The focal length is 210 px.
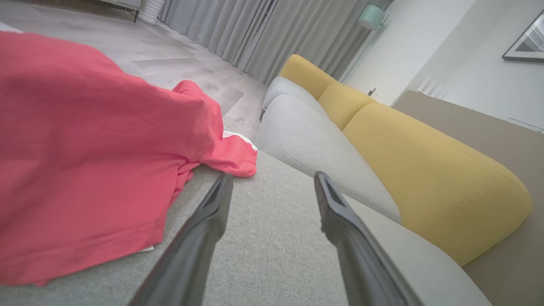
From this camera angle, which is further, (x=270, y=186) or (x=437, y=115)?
(x=437, y=115)

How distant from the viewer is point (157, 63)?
161.3 cm

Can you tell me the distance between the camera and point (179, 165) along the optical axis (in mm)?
221

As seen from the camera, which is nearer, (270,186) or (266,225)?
(266,225)

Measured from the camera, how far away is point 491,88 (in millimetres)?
1319

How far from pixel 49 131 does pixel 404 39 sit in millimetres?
2827

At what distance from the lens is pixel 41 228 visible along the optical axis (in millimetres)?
127

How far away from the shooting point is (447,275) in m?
0.438

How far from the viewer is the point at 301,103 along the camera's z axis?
1.451 meters

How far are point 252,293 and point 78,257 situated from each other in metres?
0.137

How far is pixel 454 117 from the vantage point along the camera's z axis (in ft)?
3.919

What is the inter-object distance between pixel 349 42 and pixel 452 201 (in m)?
3.342

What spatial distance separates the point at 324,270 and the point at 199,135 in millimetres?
214

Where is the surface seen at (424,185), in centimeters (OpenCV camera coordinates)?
(59.6, 8.9, 79.9)

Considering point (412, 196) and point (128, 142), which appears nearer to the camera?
point (128, 142)

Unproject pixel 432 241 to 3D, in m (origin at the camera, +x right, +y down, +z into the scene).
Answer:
(0.576, 0.283, 0.726)

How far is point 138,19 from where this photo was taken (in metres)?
2.424

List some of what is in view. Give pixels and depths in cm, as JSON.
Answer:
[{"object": "garment", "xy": [85, 161], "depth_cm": 15.0}]
